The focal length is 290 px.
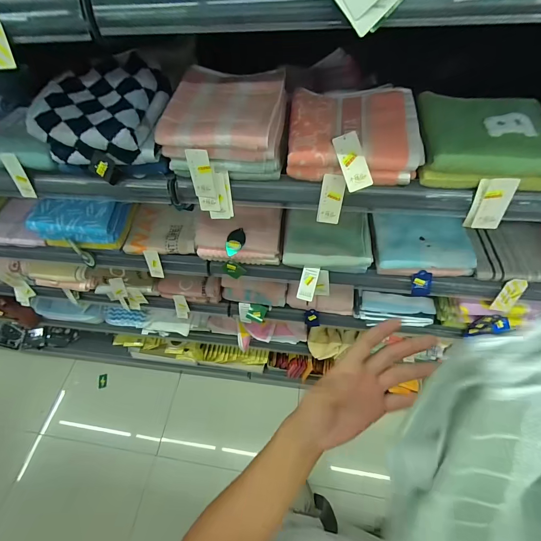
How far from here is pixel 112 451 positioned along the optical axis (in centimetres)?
147.6

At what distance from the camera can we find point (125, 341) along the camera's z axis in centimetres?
155.3

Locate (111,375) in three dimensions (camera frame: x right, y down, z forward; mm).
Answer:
(-896, 593, 1658)

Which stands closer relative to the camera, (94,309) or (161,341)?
(94,309)

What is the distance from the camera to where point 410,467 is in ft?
0.839

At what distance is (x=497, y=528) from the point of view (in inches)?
10.87

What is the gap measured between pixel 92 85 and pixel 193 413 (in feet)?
5.328

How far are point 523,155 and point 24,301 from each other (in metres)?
1.416

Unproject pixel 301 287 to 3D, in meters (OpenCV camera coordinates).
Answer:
(0.070, 0.038, 0.659)

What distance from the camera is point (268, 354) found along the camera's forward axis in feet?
4.512

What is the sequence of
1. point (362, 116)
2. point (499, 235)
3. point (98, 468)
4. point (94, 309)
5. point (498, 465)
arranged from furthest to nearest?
point (98, 468) → point (94, 309) → point (499, 235) → point (362, 116) → point (498, 465)

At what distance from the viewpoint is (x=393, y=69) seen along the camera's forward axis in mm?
1007

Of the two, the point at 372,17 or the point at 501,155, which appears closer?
the point at 372,17

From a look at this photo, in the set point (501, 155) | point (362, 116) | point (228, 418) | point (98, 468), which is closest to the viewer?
point (501, 155)

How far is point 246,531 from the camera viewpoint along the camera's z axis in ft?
0.995

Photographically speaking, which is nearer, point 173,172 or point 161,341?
point 173,172

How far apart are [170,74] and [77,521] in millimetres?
1816

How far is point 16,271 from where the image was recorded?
3.061 feet

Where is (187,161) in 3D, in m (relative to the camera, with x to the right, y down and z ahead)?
(-0.126, -0.166, 0.447)

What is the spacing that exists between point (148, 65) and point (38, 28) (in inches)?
6.18

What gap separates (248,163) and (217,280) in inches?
18.90

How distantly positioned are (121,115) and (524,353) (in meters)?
0.528

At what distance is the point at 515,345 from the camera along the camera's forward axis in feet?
0.467
